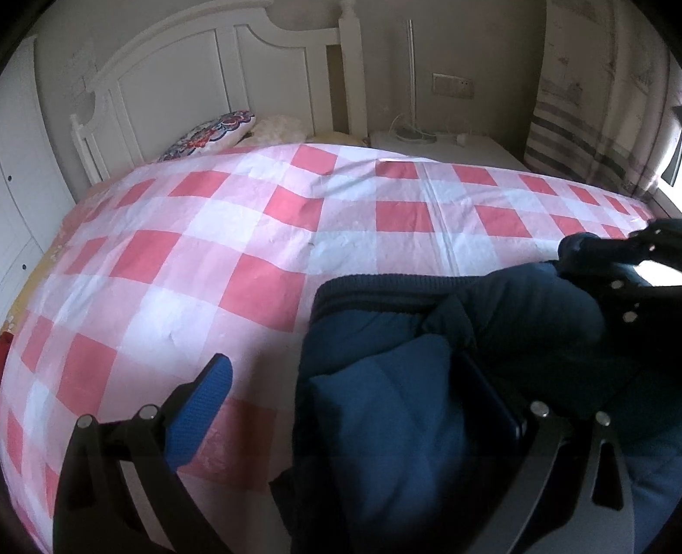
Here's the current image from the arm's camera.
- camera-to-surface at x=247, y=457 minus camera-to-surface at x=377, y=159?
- Around -0.255 metres
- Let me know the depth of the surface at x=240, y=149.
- Around 0.342 metres
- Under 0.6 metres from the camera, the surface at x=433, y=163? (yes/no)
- Yes
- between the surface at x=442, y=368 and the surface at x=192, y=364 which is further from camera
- The surface at x=192, y=364
